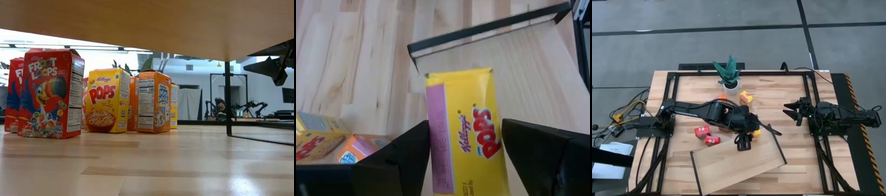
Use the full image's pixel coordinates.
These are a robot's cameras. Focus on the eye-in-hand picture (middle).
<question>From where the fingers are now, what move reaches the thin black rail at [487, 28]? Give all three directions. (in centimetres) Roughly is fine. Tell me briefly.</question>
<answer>You'd move 3 cm right, 6 cm up and 13 cm forward.</answer>
